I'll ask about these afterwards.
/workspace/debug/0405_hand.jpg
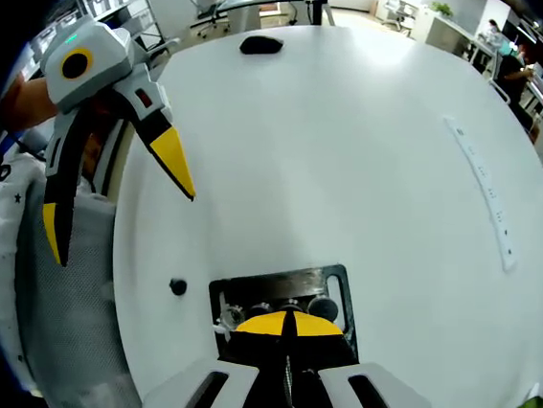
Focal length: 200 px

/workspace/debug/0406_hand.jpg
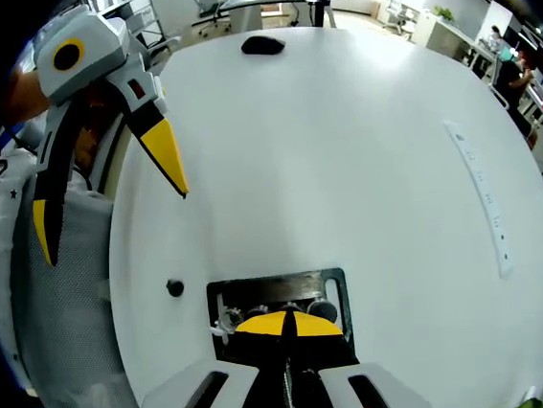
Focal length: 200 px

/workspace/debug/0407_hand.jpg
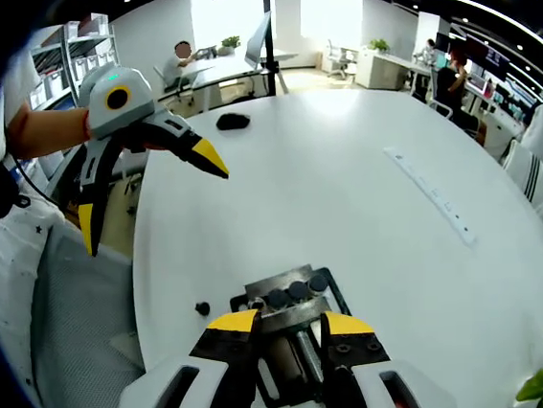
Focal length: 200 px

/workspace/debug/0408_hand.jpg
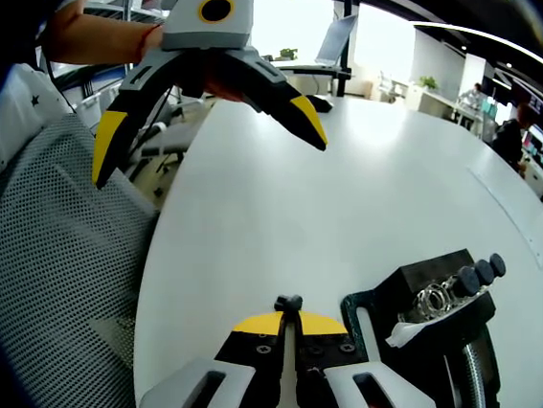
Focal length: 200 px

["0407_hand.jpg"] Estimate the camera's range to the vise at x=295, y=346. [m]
approx. 0.174 m
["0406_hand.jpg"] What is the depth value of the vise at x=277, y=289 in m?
approx. 0.144 m
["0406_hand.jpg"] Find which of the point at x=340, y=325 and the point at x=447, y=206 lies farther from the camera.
the point at x=447, y=206
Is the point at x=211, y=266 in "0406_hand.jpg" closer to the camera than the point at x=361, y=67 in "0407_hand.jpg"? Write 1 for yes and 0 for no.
1
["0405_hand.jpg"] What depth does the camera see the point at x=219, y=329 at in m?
approx. 0.136 m
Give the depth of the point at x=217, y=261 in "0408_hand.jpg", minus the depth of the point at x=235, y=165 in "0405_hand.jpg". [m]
-0.088 m
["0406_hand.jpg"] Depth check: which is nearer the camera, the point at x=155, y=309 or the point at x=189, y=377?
the point at x=189, y=377
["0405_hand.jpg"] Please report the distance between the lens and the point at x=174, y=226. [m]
approx. 0.224 m
